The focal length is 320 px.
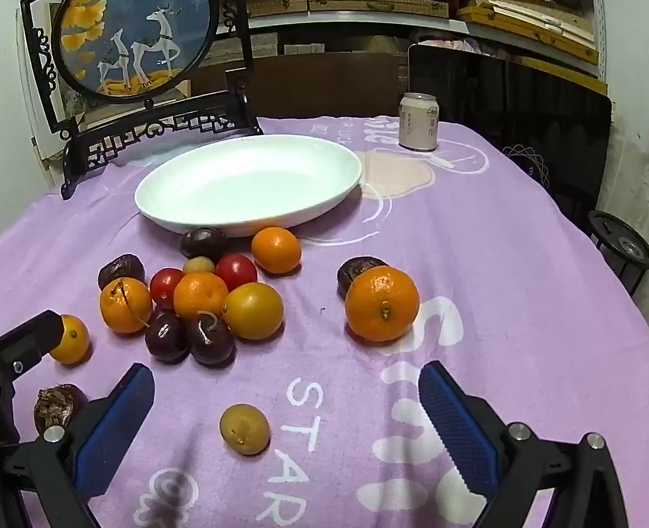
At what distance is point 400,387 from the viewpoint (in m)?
0.164

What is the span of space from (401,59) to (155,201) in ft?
3.514

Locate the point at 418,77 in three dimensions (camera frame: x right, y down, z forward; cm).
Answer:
(34.7, -64.9, 94.5)

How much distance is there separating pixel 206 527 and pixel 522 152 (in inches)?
53.42

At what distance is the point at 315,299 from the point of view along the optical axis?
0.224m

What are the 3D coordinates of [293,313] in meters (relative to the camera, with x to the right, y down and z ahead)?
(-0.021, 0.033, 0.213)

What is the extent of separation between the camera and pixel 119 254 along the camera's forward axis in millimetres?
268

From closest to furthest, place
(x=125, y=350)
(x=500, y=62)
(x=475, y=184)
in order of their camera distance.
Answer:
(x=125, y=350), (x=475, y=184), (x=500, y=62)

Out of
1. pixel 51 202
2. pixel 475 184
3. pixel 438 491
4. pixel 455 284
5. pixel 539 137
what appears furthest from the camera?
pixel 539 137

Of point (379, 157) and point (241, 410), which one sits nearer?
point (241, 410)

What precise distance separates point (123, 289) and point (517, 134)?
4.296ft

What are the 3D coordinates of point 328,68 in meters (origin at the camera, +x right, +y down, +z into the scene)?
(0.034, -0.735, 1.033)

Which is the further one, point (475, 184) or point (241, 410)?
point (475, 184)

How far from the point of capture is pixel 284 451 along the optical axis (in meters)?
0.138

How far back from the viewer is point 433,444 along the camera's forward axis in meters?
0.134

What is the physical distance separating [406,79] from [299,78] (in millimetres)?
402

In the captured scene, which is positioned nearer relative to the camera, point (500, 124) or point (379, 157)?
point (379, 157)

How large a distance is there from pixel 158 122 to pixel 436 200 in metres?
0.496

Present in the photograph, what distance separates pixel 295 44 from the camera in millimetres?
1040

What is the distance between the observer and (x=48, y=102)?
1.166 feet

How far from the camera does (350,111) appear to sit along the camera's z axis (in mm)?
1116

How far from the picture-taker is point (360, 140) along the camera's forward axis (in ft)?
1.693

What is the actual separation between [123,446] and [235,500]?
0.252 ft
